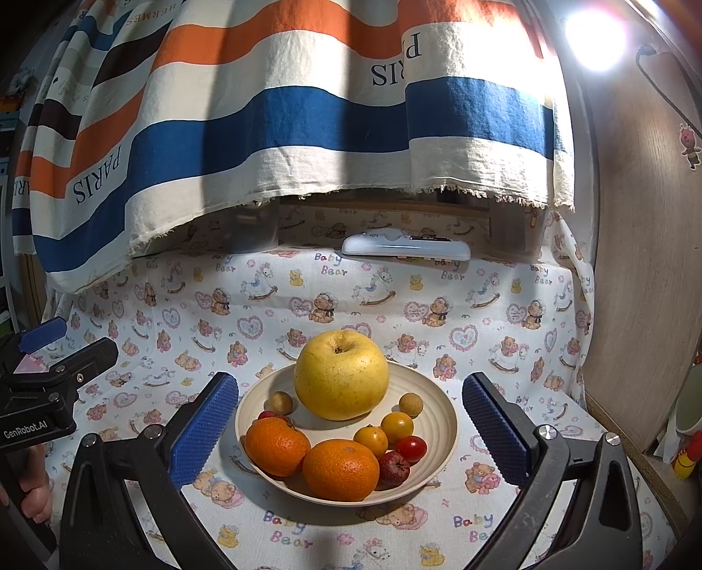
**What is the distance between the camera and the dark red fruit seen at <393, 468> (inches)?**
6.3 inches

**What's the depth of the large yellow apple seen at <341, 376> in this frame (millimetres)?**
208 millimetres

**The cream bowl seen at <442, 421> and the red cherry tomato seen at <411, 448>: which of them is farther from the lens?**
The cream bowl

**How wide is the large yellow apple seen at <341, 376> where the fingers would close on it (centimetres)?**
8.4 centimetres

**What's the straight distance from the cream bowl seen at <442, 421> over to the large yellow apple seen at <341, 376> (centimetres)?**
10.6 centimetres

